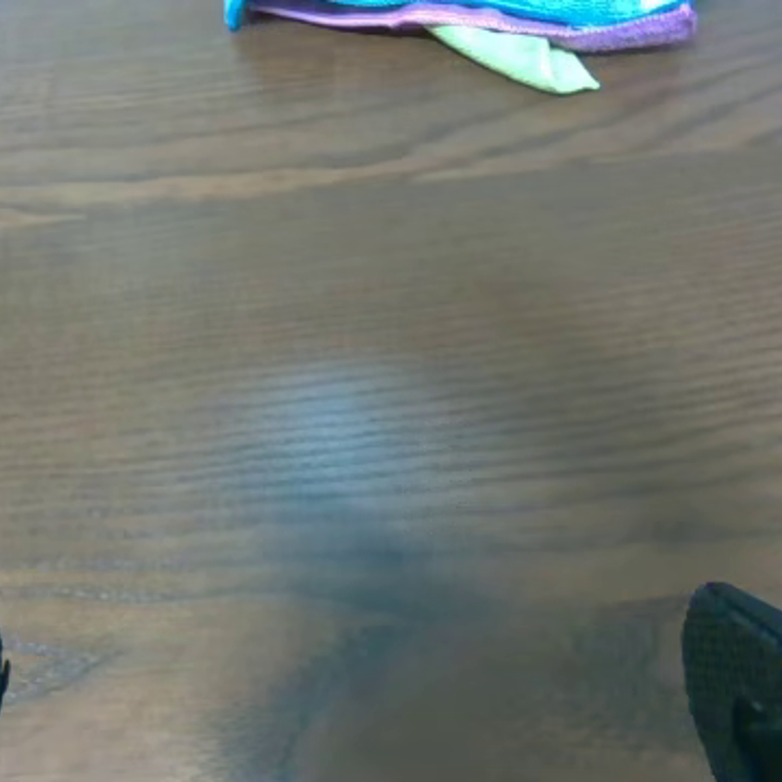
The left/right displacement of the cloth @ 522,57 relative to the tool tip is 0.087 m right.
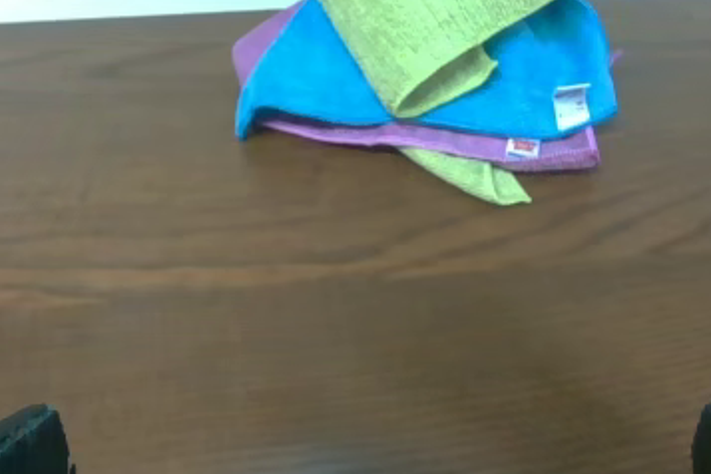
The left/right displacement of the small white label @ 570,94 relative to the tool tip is 0.121 m right.
